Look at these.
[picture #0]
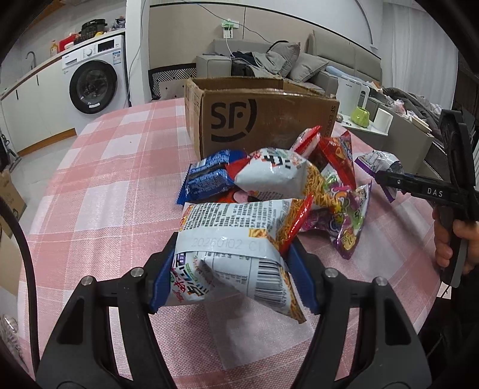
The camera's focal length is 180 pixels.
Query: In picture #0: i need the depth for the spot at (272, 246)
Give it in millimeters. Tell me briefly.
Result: The depth is 99 millimetres.
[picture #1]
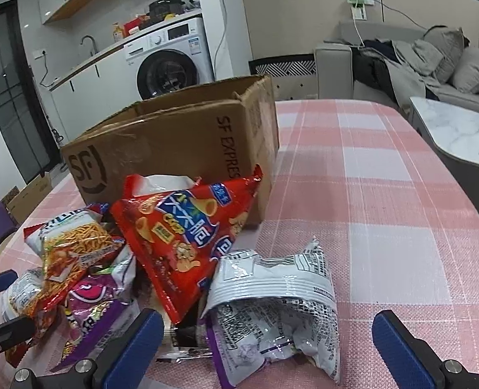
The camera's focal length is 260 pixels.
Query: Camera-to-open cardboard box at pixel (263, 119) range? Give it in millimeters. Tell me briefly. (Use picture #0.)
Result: The depth is 215 millimetres.
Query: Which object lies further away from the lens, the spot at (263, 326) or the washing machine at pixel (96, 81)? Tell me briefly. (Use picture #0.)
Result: The washing machine at pixel (96, 81).
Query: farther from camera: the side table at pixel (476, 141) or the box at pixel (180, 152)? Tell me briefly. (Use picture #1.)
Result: The side table is farther.
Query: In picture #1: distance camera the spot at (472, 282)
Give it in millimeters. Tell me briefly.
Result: I'd estimate 119 millimetres.
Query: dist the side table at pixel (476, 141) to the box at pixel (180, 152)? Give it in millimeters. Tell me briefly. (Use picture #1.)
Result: Close to 768 millimetres.
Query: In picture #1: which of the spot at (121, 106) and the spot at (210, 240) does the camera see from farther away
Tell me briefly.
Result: It's the spot at (121, 106).
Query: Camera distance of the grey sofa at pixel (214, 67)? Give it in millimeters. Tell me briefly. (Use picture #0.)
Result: About 1157 millimetres.
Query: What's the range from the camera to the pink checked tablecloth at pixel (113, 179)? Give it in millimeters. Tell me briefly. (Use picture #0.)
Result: Maybe 235 millimetres.
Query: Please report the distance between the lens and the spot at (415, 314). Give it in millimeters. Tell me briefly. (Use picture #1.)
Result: The depth is 118 millimetres.
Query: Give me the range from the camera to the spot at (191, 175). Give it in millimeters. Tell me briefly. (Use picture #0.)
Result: That's 206 millimetres.
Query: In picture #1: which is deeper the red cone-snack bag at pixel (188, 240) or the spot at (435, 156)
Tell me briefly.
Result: The spot at (435, 156) is deeper.
